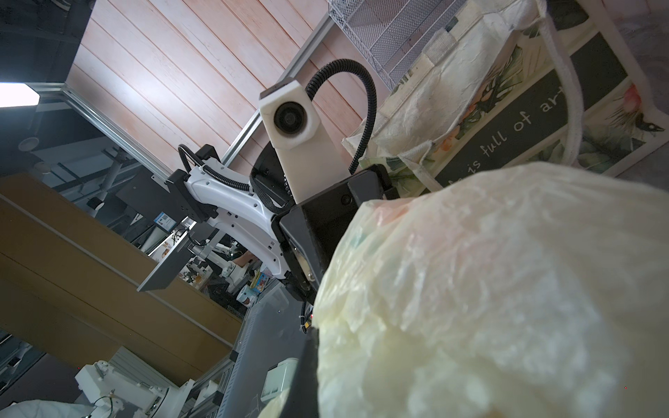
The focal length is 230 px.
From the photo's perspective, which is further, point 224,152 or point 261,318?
point 261,318

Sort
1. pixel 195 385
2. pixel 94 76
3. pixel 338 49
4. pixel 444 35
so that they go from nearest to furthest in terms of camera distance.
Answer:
pixel 444 35, pixel 338 49, pixel 94 76, pixel 195 385

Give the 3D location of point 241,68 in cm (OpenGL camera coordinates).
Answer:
(-22.2, 37.0, -67.6)

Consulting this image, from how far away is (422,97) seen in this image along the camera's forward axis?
393mm

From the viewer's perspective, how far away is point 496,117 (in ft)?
0.993

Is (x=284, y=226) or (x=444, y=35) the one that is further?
(x=444, y=35)

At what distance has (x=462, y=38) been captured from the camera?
1.152ft

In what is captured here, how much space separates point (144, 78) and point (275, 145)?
2.666 ft

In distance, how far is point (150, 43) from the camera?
0.670 metres

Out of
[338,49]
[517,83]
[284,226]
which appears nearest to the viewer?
[284,226]

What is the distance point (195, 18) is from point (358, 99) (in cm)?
48.9

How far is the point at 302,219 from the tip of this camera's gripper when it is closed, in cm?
7.5

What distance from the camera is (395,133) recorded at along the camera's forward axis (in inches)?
15.46

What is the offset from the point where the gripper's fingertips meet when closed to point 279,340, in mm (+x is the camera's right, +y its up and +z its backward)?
(-106, -306, -562)

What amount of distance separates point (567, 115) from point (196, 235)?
1057mm

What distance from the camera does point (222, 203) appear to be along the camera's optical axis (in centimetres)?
36.7

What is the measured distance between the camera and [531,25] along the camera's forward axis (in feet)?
0.761

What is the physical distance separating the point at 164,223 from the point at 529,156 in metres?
1.124

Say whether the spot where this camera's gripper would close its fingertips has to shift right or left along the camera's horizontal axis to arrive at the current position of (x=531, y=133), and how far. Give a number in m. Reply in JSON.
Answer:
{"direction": "right", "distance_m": 0.274}

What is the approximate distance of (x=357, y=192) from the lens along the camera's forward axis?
15.4cm

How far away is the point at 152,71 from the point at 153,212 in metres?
0.487

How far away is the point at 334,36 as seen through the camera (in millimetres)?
616

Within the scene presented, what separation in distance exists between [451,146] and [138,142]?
0.929 meters

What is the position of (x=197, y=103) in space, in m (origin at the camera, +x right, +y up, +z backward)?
(-0.375, 0.295, -0.727)

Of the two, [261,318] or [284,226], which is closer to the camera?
[284,226]

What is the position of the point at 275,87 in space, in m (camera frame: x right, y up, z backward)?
(-0.028, 0.073, -0.154)

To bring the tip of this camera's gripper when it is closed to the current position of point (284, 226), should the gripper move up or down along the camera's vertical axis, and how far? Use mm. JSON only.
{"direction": "up", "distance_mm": 37}
